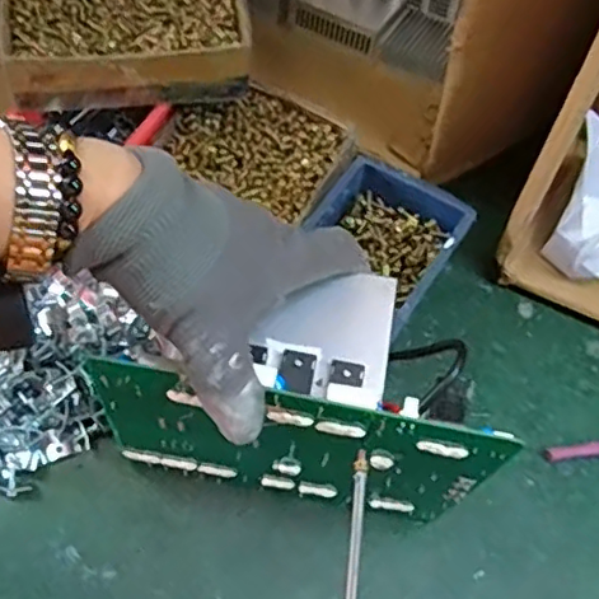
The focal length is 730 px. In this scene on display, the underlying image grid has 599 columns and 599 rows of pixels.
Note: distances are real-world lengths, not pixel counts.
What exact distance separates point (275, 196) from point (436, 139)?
12.5 cm

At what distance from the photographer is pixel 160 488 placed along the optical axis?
0.442 metres

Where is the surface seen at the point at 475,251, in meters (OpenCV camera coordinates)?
(0.131, -0.035, 0.568)

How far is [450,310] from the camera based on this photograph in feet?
1.754

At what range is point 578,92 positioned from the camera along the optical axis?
0.440m

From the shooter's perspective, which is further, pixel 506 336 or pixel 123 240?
pixel 506 336

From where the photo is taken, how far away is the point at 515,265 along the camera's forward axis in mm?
538

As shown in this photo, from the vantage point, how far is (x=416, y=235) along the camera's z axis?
53.5 centimetres

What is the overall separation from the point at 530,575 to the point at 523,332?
170 mm

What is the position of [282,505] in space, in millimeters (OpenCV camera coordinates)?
(-10, 125, 433)

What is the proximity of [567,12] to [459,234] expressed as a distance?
14.4 cm

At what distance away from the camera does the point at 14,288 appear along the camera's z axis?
30.4 centimetres

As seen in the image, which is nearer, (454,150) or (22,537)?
(22,537)

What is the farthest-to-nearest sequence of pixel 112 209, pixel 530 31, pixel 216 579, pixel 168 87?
pixel 168 87 → pixel 530 31 → pixel 216 579 → pixel 112 209

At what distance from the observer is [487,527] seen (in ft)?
1.484

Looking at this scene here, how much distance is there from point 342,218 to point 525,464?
0.211m

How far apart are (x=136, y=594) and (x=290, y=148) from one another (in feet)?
1.111

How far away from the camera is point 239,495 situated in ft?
1.438

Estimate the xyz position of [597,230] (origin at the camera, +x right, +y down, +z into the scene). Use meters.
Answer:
(0.199, -0.045, 0.517)

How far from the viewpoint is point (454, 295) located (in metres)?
0.541

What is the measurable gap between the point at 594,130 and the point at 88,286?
372 millimetres

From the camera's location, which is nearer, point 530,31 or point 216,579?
point 216,579

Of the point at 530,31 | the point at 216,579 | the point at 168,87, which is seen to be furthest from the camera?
the point at 168,87
